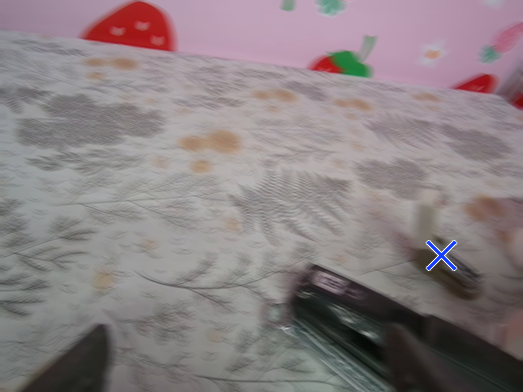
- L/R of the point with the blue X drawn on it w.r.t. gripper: right
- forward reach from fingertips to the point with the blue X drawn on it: 14.6 centimeters
